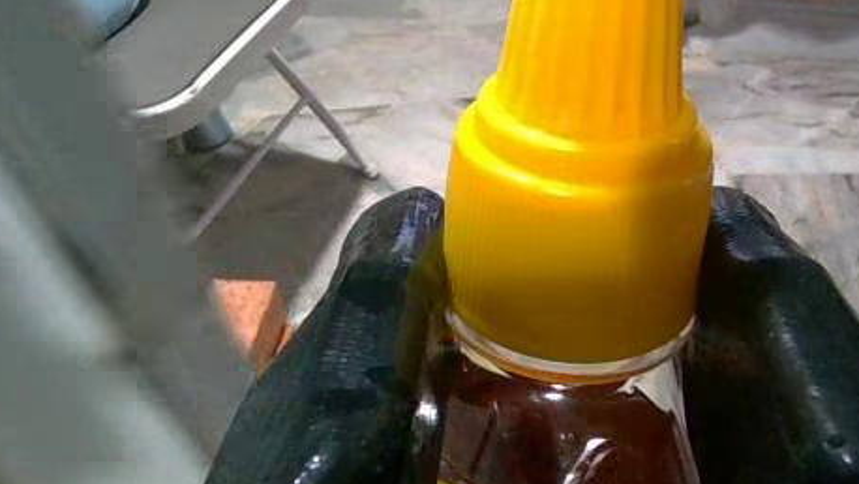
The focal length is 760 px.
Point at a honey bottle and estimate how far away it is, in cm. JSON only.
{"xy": [582, 162], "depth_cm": 6.5}
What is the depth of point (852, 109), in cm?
136.2
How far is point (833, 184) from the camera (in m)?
1.214
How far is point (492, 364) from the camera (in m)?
0.077
